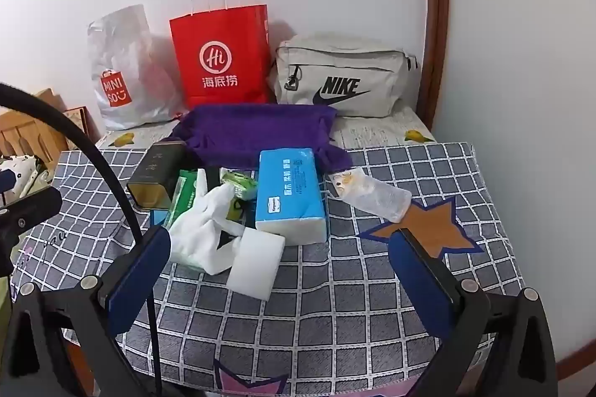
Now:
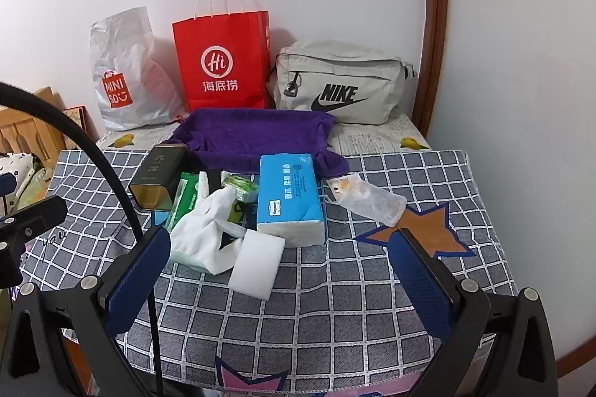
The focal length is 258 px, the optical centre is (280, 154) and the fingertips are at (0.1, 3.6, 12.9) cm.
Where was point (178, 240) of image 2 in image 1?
[175, 239]
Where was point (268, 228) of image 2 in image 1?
[267, 226]
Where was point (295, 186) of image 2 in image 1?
[295, 182]
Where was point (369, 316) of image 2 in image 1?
[373, 317]
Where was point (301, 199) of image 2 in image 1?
[301, 195]
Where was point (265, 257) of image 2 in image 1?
[265, 256]
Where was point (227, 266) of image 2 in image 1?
[226, 266]
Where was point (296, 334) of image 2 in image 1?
[297, 336]
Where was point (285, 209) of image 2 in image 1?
[285, 206]
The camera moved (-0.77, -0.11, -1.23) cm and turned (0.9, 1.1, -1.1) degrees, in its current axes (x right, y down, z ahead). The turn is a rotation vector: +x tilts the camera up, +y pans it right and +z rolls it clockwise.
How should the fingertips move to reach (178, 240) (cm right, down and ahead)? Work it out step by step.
Same point in image 1: (175, 239)
Lens distortion: too large to triangulate
Depth by eye ≈ 29.7 cm
Right of the camera ≈ -12.9 cm
Down from the camera ≈ 10.9 cm
Offset = (right, down, depth) − fingertips = (-12.9, 10.9, 29.7) − (0.1, 3.6, 12.9) = (-13.0, 7.3, 16.8) cm
Between the fingers? no
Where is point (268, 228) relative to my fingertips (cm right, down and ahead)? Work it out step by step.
Same point in image 1: (267, 226)
Lens distortion: small
With the camera's turn undone = (267, 226) rotated by (-0.9, -1.1, 1.1) degrees = (261, 230)
Parallax in x = 261 − 268 = -7 px, too small to triangulate
Depth by eye ≈ 32.1 cm
Right of the camera ≈ -1.5 cm
Down from the camera ≈ 9.5 cm
Offset = (right, down, depth) − fingertips = (-1.5, 9.5, 32.1) − (0.1, 3.6, 12.9) = (-1.6, 5.9, 19.2) cm
Between the fingers? no
